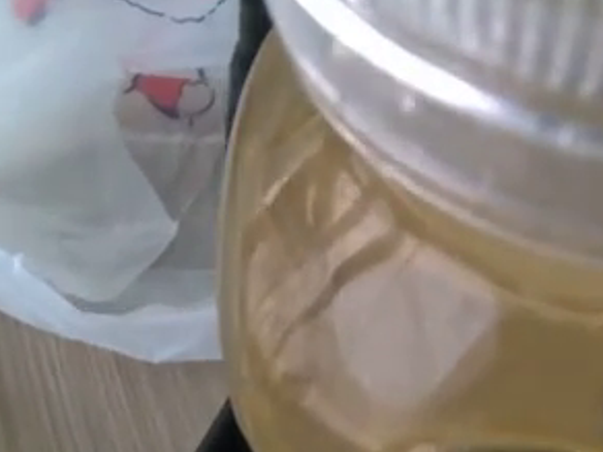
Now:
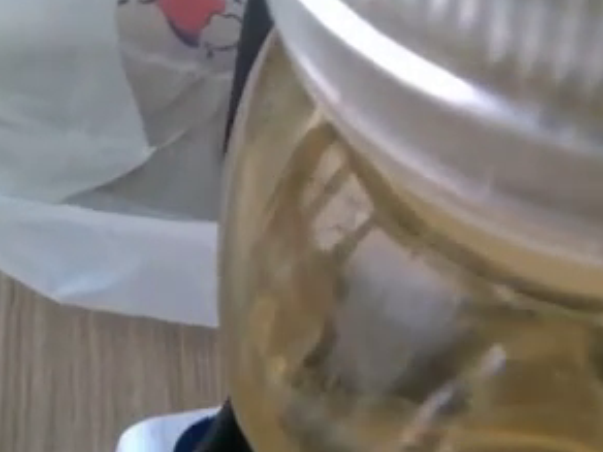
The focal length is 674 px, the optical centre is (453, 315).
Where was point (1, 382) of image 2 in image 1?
[133, 426]
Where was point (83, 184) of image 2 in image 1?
[138, 268]
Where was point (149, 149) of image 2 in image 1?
[174, 223]
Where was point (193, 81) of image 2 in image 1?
[186, 150]
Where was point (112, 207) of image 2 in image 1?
[165, 279]
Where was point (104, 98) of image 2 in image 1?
[125, 187]
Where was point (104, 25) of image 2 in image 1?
[107, 123]
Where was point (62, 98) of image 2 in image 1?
[97, 197]
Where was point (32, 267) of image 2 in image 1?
[129, 342]
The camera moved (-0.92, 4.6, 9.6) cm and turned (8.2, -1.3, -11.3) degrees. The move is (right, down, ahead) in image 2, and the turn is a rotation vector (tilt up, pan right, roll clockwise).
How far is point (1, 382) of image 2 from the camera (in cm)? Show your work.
Same point in image 1: (133, 426)
Lens distortion: small
Corrected for the turn = (133, 426) rotated by (-8.2, 1.3, 11.3) degrees = (118, 460)
Parallax in x = 118 - 1 = 117 px
Pixels from centre = 118 - 453 = -335 px
Depth = (focal length * move right - pixels from centre * move ahead) / parallax = (674 * (-0.92) - (-335) * 9.6) / 117 = (-620.08 - (-3216)) / 117 = 2595.92 / 117 = 22.2 cm
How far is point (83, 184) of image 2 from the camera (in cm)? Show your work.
Same point in image 1: (138, 268)
Lens distortion: small
Corrected for the turn = (138, 268) rotated by (-8.2, 1.3, 11.3) degrees = (164, 306)
Parallax in y = 306 - 184 = 122 px
Pixels from centre = 306 - 315 = -9 px
Depth = (focal length * move down - pixels from centre * move ahead) / parallax = (674 * 4.6 - (-9) * 9.6) / 122 = (3100.4 - (-86.4)) / 122 = 3186.8 / 122 = 26.1 cm
